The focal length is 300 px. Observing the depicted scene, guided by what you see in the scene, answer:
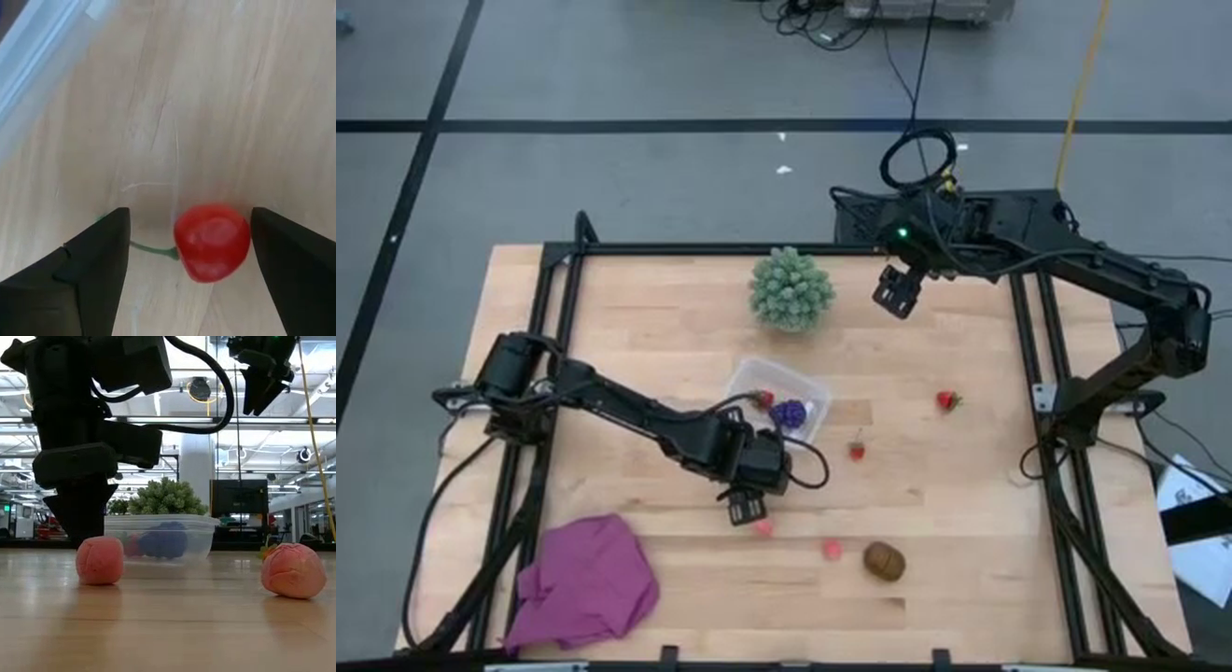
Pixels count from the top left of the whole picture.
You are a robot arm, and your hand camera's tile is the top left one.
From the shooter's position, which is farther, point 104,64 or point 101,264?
point 104,64

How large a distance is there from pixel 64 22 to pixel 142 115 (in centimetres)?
4.4

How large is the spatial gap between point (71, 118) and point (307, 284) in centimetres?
9.3

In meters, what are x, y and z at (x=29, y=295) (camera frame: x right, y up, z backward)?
(-0.020, -0.018, -0.042)

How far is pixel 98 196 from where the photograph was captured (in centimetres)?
11.4

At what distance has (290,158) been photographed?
0.107 metres

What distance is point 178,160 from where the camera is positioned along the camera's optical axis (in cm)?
11.1

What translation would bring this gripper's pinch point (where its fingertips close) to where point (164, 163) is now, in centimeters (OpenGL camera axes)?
(-1.0, 2.2, -0.2)

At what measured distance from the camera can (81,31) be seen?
0.356ft

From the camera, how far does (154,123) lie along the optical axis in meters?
0.110

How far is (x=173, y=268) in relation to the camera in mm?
115

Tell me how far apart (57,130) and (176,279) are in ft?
0.238

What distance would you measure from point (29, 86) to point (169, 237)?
0.077 metres

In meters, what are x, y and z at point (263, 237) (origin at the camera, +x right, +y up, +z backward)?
(0.030, -0.022, -0.095)

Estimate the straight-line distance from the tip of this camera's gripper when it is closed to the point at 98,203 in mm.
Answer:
37

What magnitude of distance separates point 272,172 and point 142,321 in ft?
0.251

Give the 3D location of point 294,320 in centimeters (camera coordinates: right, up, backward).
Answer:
(3.3, -4.0, -7.9)

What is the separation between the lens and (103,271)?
0.074 metres

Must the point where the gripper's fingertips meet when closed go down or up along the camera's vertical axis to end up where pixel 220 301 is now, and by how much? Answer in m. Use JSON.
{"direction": "down", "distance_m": 0.031}

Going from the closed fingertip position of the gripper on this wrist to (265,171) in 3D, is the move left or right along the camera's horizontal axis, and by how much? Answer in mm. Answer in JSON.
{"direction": "right", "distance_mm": 26}

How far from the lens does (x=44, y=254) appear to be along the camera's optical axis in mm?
119

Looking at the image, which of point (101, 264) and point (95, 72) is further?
point (95, 72)

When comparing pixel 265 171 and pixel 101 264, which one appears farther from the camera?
pixel 265 171

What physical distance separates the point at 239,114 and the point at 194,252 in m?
0.050

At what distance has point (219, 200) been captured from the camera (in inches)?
4.36
